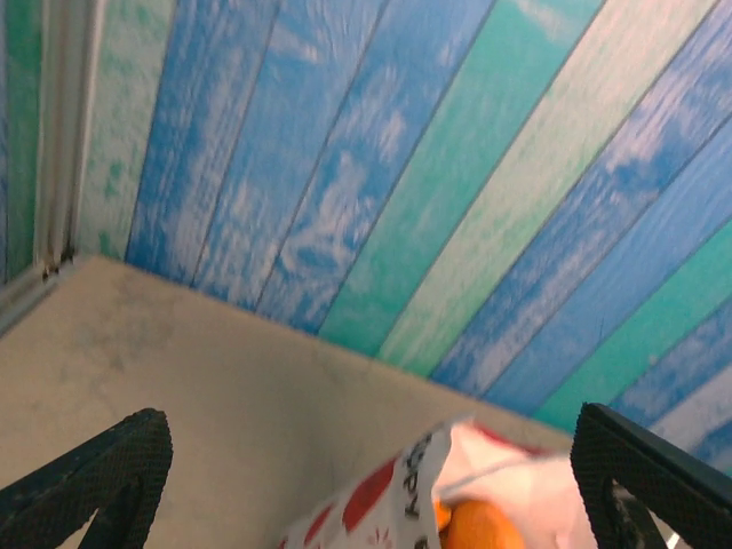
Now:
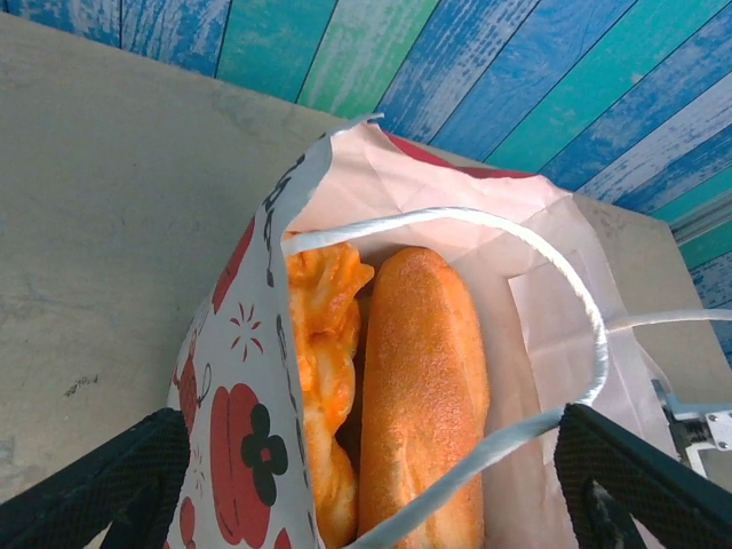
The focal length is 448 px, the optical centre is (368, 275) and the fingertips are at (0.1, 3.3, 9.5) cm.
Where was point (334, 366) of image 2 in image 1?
out of view
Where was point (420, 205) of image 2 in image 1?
[492, 472]
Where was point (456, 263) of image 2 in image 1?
[513, 518]
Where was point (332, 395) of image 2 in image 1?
out of view
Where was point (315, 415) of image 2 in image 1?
out of view
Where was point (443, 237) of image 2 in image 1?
[504, 496]
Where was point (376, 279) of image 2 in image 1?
[452, 523]
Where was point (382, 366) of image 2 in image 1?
out of view
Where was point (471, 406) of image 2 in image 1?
out of view
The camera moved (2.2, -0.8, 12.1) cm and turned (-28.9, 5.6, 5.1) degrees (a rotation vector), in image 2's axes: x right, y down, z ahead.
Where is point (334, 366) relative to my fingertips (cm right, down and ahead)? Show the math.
Same point in image 1: out of view, so can't triangulate
Depth ~ 21.4 cm
Right of the camera = (x - centre x) * depth / focal length = (334 - 368) * 21.4 / 448 = -1.6 cm
Down from the camera = (y - centre y) * depth / focal length = (366 - 275) * 21.4 / 448 = 4.3 cm
From the fingertips = (right, down, depth) - fingertips = (-1.6, 4.3, 21.4) - (0.1, 3.3, 9.5) = (-1.7, 1.0, 11.9) cm
Between the fingers? no
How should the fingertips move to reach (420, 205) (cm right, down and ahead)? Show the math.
Same point in image 1: (492, 472)
Lens distortion: too large to triangulate
Depth ~ 20.4 cm
Right of the camera = (x - centre x) * depth / focal length = (420 - 368) * 20.4 / 448 = 2.4 cm
Down from the camera = (y - centre y) * depth / focal length = (205 - 275) * 20.4 / 448 = -3.2 cm
From the fingertips = (right, down, depth) - fingertips = (2.4, -3.2, 20.4) - (0.1, 3.3, 9.5) = (2.3, -6.5, 10.9) cm
Between the fingers? no
